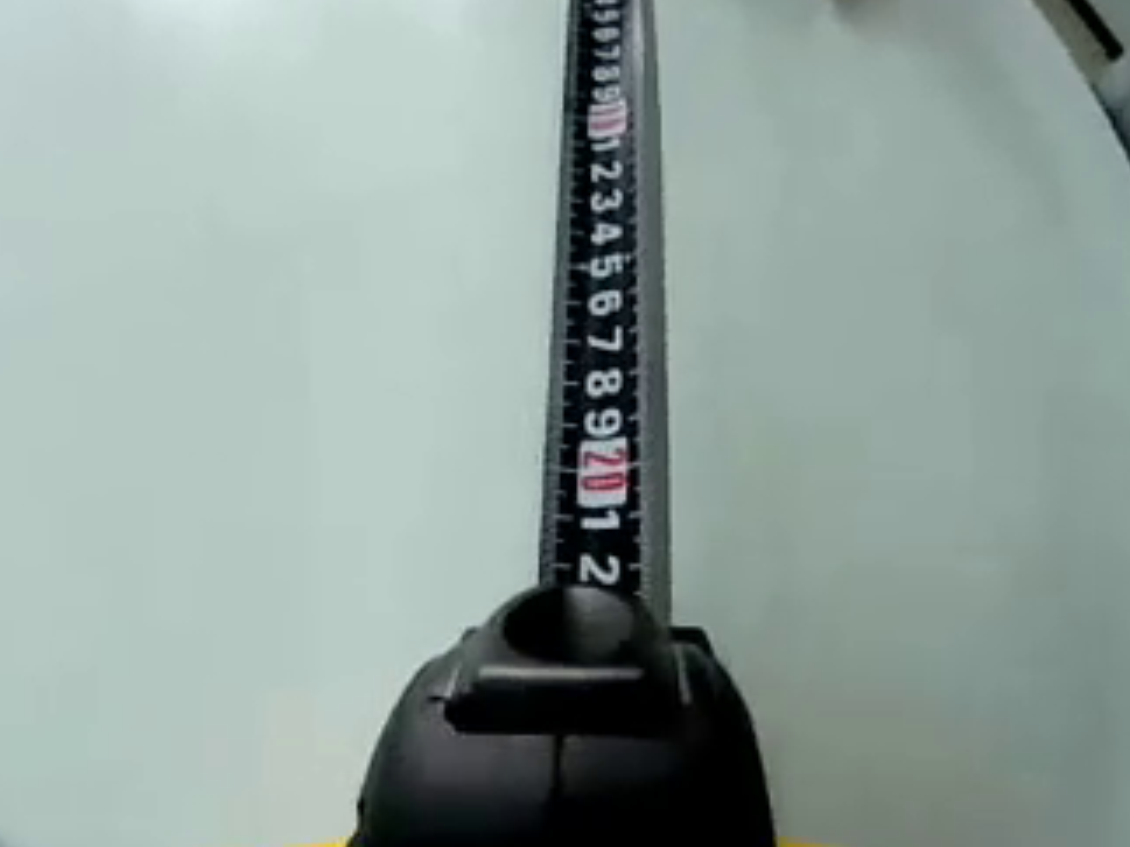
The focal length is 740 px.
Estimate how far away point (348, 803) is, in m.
0.133
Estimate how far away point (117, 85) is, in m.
0.209
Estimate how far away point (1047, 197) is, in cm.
18.2
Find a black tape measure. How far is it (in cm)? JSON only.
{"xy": [599, 463], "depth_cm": 14.7}
